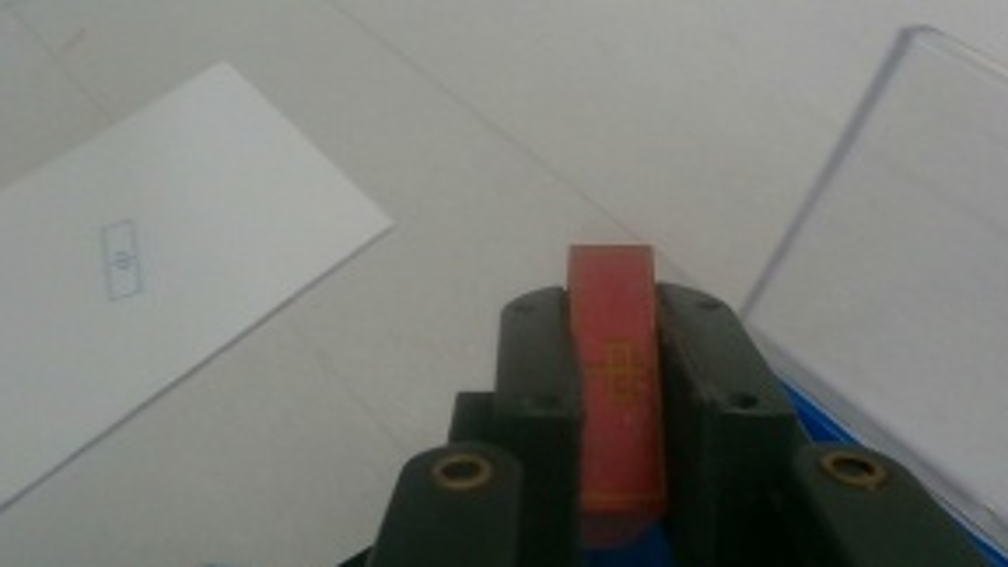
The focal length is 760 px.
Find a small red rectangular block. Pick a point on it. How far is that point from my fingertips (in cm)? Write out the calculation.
Where the fingertips would meet: pixel (601, 351), depth ≈ 11.2 cm
Small red rectangular block: pixel (610, 271), depth ≈ 10.5 cm
Ahead = object depth - fingertip depth = 10.5 - 11.2 = -0.7 cm
Right of the fingertips ≈ 0.1 cm
Down from the fingertips ≈ -1.1 cm
Total distance = √(ahead² + right² + down²) = √((-0.7)² + 0.1² + (-1.1)²) = 1.3 cm
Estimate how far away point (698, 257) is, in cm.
22.2
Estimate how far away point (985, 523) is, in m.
0.179
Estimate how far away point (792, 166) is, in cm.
23.8
